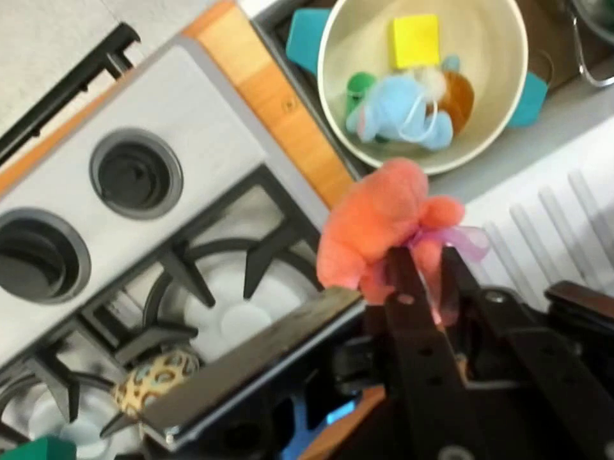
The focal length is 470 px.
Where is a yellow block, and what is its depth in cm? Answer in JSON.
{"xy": [416, 41], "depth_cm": 29.7}
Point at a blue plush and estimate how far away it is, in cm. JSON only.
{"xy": [400, 105], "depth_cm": 26.6}
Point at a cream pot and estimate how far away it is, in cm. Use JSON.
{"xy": [487, 38], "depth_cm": 30.5}
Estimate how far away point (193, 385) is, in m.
0.093
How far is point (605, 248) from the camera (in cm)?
27.8
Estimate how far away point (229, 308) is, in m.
0.265
